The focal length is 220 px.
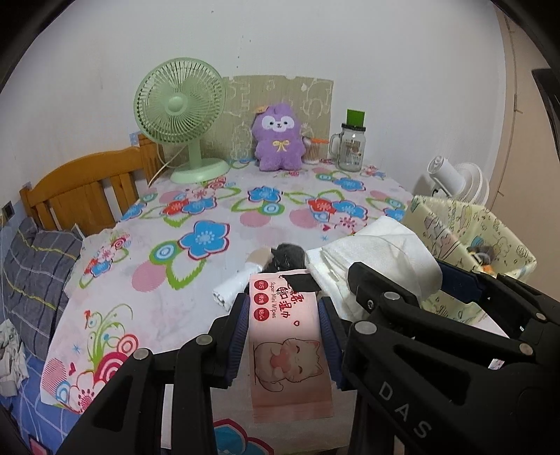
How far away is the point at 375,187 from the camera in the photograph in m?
0.509

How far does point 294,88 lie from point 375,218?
48.9 cm

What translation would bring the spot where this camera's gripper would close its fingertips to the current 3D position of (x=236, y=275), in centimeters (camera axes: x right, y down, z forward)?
(-5.2, 0.0, 10.8)

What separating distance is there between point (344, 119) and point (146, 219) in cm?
65.9

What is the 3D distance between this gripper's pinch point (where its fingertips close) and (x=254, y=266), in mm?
123

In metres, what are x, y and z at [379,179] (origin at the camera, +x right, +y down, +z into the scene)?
(0.281, -0.187, 0.559)

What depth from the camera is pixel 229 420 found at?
13.0 centimetres

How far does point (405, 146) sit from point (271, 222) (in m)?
0.702

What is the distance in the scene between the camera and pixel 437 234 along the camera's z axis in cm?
19.1

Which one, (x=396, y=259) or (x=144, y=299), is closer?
(x=396, y=259)

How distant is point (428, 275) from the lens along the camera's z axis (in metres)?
0.106

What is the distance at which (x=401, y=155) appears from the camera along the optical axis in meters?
0.714

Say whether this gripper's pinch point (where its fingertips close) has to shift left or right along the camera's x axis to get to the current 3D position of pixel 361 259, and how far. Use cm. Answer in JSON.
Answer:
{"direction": "right", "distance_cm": 4.7}

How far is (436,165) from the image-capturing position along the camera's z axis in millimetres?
620

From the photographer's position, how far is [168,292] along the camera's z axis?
0.775 feet

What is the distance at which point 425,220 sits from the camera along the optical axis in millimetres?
212

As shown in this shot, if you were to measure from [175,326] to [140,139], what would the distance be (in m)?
0.634

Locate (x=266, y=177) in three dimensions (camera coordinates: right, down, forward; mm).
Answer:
(-40, -167, 523)

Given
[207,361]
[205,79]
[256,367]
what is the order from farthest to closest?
[205,79] > [256,367] > [207,361]

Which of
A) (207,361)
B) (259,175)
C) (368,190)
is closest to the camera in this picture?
(207,361)

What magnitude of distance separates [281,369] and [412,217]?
0.238 metres

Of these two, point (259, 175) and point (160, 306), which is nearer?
point (160, 306)

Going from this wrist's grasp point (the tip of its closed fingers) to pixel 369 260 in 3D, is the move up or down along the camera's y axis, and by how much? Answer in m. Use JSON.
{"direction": "up", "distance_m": 0.025}

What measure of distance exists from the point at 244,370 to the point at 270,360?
95 mm

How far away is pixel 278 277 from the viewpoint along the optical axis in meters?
0.136

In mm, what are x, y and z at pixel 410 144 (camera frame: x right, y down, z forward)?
(516, -402, 686)

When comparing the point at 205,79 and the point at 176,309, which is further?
the point at 205,79
